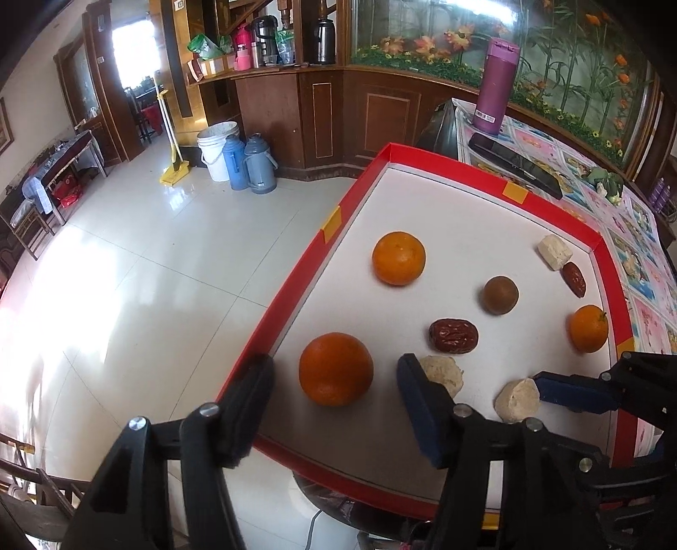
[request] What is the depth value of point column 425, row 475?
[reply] 0.097 m
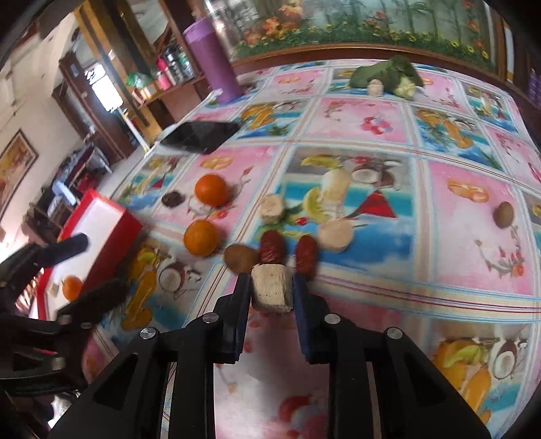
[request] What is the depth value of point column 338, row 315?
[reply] 0.074 m
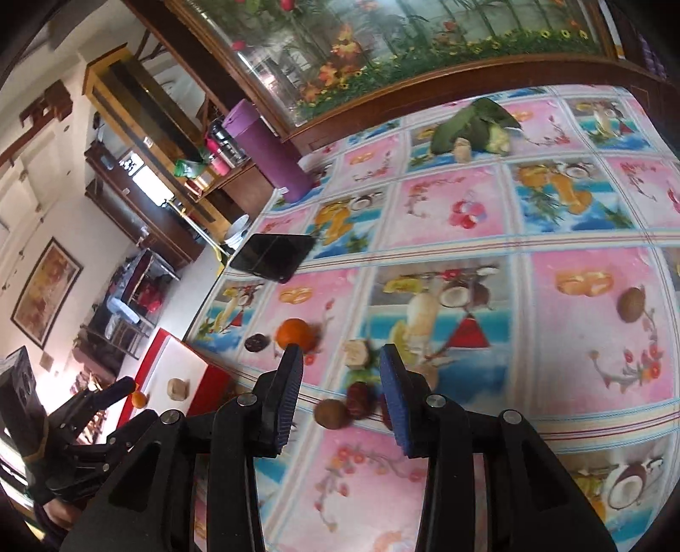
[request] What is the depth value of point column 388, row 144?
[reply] 0.416 m
